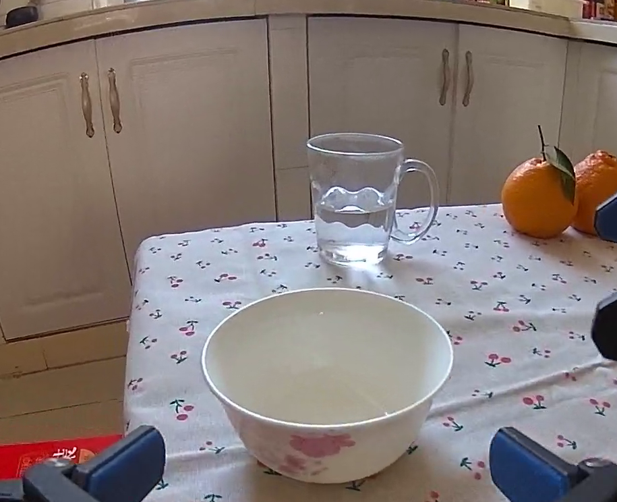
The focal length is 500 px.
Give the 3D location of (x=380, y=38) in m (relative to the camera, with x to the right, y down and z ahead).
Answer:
(0.162, -0.503, 1.101)

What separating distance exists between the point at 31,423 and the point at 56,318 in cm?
26.8

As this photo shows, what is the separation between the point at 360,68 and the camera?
1120mm

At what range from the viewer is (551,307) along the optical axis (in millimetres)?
352

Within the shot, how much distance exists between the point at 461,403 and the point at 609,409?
0.092 metres

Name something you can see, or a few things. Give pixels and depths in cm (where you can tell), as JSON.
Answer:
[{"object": "glass mug", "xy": [364, 200]}, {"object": "worktop", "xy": [502, 291], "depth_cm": 37.7}, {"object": "white porcelain bowl", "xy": [328, 382], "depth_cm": 26.9}]

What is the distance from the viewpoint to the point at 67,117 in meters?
0.980

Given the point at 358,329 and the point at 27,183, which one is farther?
the point at 27,183

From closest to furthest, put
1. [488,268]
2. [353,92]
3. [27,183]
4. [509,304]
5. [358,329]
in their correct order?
[358,329] < [509,304] < [488,268] < [27,183] < [353,92]

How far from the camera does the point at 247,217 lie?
1.191 m

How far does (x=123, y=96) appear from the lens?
1002mm

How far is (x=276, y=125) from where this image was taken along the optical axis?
3.692 ft

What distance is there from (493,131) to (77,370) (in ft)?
4.149

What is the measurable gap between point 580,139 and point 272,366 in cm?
133.0

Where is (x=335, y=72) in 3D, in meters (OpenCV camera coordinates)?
(0.058, -0.413, 1.112)

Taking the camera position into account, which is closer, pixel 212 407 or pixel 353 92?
pixel 212 407

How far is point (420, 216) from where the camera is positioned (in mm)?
522

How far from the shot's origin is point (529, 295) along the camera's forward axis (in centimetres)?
37.0
